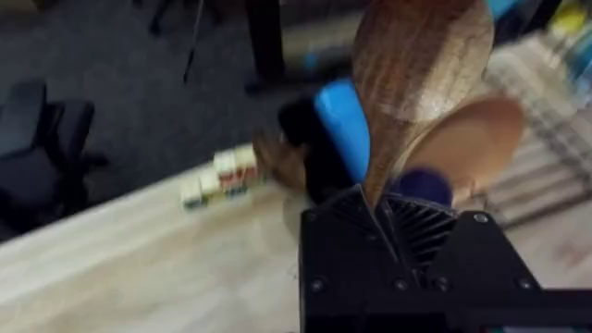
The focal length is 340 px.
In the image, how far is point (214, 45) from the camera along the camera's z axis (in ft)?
6.73

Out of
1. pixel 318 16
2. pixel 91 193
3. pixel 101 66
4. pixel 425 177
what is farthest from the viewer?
pixel 318 16

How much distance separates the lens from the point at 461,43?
0.17 meters

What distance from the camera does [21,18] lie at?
2.25m

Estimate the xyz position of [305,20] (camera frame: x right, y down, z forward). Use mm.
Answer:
(80, -962, 2175)

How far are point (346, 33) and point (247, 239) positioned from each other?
168.8 centimetres

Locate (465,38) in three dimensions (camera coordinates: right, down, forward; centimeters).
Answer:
(8.7, -6.6, 17.0)

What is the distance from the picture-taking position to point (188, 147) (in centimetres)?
165.0

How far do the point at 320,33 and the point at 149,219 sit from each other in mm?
1669

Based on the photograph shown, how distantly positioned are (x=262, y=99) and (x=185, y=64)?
0.55 meters

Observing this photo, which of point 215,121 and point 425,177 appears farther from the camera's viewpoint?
point 215,121

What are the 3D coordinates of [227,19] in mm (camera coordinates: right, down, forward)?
(-428, -969, 2177)

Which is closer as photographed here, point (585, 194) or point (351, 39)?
point (585, 194)

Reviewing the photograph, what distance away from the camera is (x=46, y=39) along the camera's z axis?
2.13 metres

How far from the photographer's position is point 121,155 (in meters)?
1.64

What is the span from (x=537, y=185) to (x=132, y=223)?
1.981 ft

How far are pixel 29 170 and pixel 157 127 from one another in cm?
82.8

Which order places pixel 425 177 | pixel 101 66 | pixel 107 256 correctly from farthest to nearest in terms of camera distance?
pixel 101 66
pixel 107 256
pixel 425 177

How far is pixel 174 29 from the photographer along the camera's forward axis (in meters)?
2.15

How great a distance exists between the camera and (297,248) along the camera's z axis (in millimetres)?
465

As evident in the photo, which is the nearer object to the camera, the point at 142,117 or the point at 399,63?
the point at 399,63

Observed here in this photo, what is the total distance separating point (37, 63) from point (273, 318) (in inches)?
92.60

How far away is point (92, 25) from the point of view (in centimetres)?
219.9
